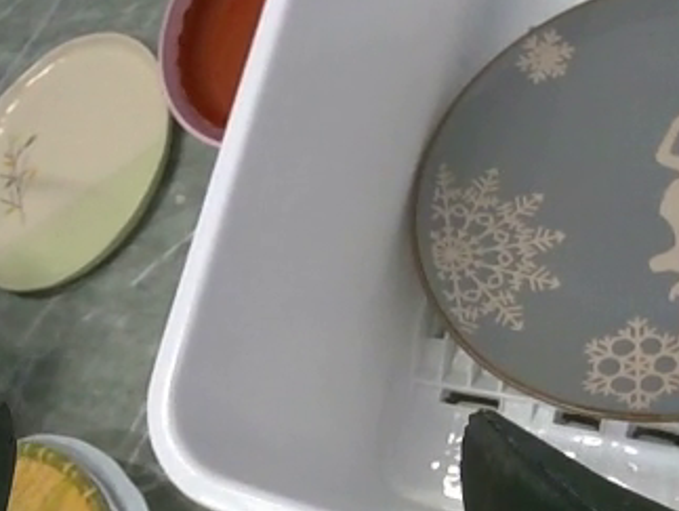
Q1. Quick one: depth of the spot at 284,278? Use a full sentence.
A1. From where the picture was taken, the spot at 284,278 is about 33.6 cm away.

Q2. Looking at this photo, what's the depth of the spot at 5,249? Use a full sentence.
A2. The z-distance from the camera to the spot at 5,249 is 62.1 cm.

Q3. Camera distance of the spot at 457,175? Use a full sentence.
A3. The image puts the spot at 457,175 at a depth of 40.8 cm.

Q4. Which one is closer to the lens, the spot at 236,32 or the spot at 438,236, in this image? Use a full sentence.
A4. The spot at 236,32 and the spot at 438,236 differ in depth, and the closer of them is the spot at 438,236.

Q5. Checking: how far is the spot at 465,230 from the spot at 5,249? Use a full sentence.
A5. The vector from the spot at 465,230 to the spot at 5,249 has a length of 39.0 cm.

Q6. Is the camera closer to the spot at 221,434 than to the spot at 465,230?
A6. Yes

